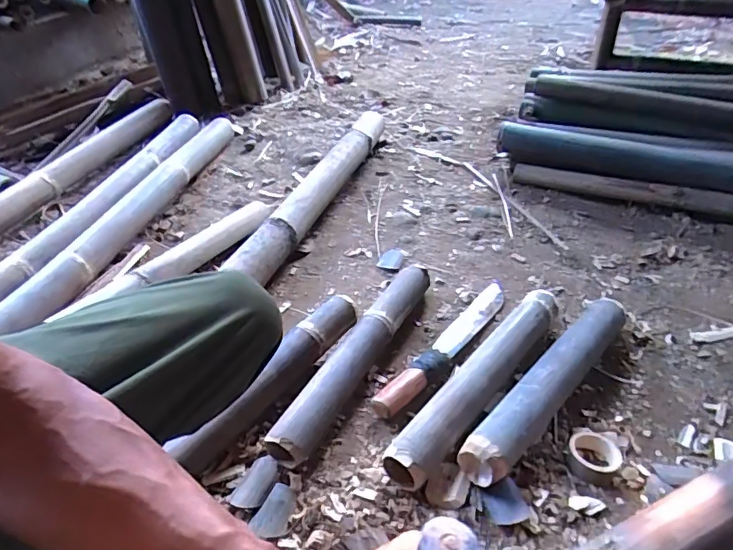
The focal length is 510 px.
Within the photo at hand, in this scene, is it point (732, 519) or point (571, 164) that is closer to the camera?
point (732, 519)

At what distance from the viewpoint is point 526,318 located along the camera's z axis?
2.476ft

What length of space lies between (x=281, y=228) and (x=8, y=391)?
660 millimetres

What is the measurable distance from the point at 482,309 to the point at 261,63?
1195 millimetres

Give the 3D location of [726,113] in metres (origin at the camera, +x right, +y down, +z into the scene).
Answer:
(0.770, -0.346, 1.087)

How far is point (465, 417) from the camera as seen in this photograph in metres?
0.607

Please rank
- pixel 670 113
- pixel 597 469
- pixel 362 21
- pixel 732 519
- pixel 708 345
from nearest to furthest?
pixel 732 519 → pixel 597 469 → pixel 708 345 → pixel 670 113 → pixel 362 21

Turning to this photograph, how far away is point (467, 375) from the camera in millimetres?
660

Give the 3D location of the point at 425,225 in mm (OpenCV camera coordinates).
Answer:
(121, -101, 1036)

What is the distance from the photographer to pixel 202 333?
17.79 inches

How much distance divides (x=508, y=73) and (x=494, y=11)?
88.7 cm

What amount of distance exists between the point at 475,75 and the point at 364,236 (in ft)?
3.629

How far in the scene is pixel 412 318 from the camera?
0.813m

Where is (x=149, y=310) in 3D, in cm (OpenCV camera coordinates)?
(-19.3, 3.2, 45.4)

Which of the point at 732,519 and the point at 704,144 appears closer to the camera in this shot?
the point at 732,519

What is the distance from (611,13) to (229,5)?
111.6 cm

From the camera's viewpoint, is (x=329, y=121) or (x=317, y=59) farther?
(x=317, y=59)

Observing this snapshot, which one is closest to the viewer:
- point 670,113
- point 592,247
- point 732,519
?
point 732,519

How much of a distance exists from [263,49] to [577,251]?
1160mm

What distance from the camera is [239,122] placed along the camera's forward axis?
4.715ft

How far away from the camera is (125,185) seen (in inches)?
42.12

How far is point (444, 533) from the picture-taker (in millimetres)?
228

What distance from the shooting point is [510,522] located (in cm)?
54.1
